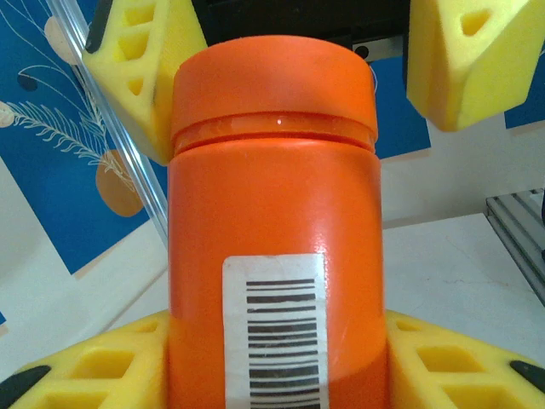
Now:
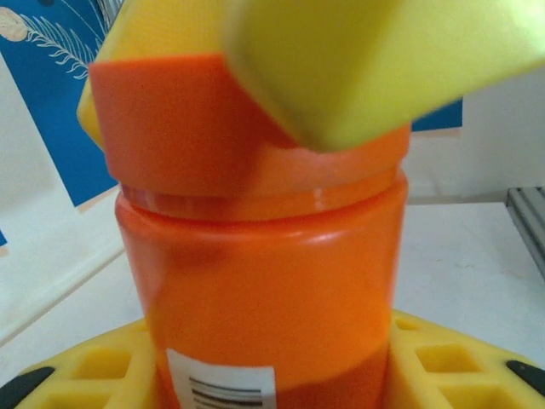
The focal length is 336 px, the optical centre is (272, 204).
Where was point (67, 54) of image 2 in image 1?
[53, 130]
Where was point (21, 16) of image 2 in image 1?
[8, 104]
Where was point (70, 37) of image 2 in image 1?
[55, 115]
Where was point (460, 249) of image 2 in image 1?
[447, 264]
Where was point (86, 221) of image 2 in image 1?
[83, 287]
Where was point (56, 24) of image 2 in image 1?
[41, 105]
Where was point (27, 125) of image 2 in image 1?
[19, 202]
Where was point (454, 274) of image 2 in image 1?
[445, 291]
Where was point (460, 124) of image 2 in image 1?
[429, 146]
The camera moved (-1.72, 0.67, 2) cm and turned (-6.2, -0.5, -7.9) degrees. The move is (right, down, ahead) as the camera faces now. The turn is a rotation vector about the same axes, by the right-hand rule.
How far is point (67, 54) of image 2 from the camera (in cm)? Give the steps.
Same point in image 1: (53, 130)
Lens distortion: small
With the camera's turn undone = (53, 130) rotated by (6.2, 0.5, 7.9) degrees = (65, 61)
Shift in y = 61 - 54 = 7 px, too small to triangulate
Depth by eye ~ 61.9 cm
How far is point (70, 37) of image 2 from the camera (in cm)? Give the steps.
Same point in image 1: (55, 115)
Lens distortion: small
With the camera's turn undone = (55, 115) rotated by (6.2, 0.5, 7.9) degrees = (68, 45)
Shift in y = 45 - 37 = 8 px, too small to triangulate
Depth by eye ~ 62.3 cm
